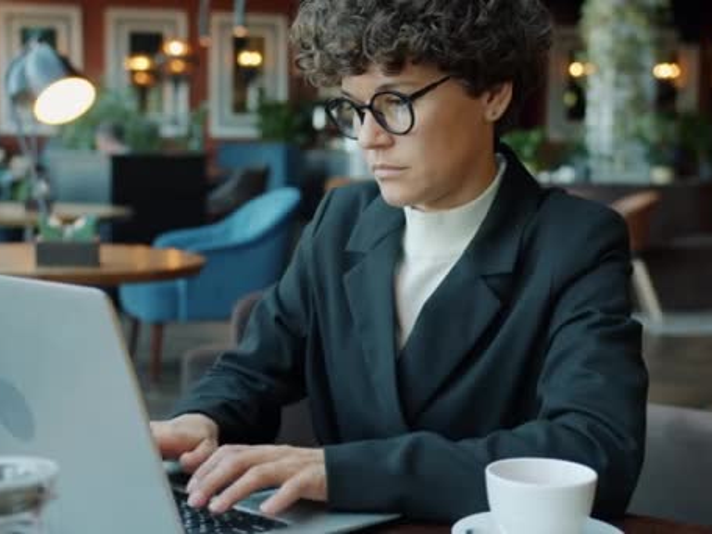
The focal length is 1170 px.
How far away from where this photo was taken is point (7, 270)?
3953 mm

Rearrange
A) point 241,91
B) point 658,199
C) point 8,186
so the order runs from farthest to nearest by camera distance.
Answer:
point 241,91, point 8,186, point 658,199

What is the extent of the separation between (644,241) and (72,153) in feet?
13.1

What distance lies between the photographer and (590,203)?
4.93 ft

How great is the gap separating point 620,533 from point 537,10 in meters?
0.71

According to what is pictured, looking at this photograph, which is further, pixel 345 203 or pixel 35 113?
pixel 35 113

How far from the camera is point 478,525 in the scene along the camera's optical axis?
1017mm

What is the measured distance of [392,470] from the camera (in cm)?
119

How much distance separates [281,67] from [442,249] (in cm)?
1727

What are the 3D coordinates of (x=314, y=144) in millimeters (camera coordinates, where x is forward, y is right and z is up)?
(16136, -571, 1693)

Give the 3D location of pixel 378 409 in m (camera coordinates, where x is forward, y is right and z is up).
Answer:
(1.51, 0.03, -0.18)

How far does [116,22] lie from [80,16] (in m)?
0.54

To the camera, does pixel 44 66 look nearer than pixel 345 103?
No

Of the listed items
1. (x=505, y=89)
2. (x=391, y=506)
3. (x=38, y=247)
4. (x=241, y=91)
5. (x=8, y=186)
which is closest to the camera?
(x=391, y=506)

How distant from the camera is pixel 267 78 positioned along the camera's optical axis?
18462 mm

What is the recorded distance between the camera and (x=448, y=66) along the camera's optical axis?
4.49ft

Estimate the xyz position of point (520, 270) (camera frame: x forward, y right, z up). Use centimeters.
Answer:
(146, 21, 0)

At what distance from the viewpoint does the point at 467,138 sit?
141 cm

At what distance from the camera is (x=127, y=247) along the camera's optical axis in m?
4.99

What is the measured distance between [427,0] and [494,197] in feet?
0.93

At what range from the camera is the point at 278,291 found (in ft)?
5.47

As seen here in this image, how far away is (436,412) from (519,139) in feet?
24.7

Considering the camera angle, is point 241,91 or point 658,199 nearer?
point 658,199
